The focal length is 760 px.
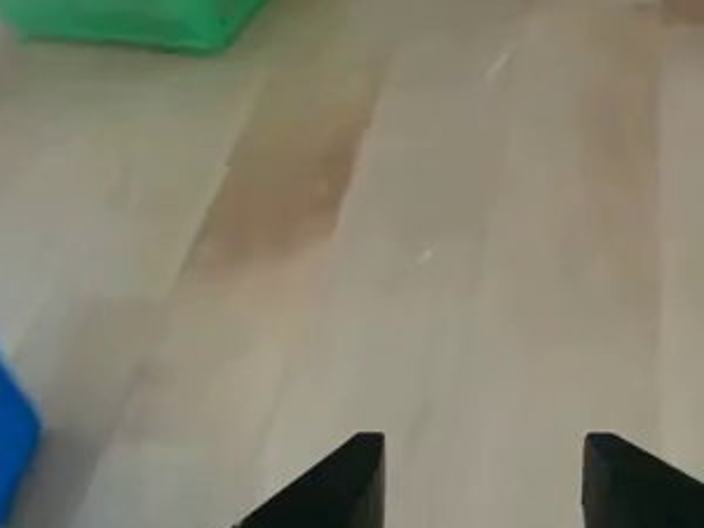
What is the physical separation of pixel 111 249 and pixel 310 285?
0.254 ft

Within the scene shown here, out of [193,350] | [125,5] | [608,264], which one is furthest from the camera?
[125,5]

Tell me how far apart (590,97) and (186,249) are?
0.441ft

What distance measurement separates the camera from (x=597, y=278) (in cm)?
19.0

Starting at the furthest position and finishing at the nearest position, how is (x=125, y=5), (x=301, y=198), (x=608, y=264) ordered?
(x=125, y=5) > (x=301, y=198) > (x=608, y=264)

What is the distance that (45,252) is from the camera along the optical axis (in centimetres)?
26.7

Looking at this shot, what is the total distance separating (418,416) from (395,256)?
5.3 centimetres

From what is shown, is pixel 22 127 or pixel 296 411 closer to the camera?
pixel 296 411

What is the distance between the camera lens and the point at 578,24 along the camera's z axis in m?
0.26

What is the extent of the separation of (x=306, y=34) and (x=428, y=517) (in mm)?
207

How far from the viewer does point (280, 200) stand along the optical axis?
0.25 meters

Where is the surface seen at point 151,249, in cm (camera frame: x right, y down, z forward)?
(-6.4, -0.4, 25.1)

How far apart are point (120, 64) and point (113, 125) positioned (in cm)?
4.2

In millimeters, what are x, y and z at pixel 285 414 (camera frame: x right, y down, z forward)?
(-17, 38, 193)

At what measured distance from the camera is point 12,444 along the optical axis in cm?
19.8

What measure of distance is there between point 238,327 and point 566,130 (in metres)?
0.11

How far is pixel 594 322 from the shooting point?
18.2cm

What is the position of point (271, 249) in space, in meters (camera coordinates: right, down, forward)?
(-0.024, -0.004, 0.234)

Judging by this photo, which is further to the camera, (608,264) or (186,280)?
(186,280)

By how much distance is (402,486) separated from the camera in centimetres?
17.0

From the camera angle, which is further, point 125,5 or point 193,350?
point 125,5

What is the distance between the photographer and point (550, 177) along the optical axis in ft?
0.72

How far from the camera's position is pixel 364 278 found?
0.21m
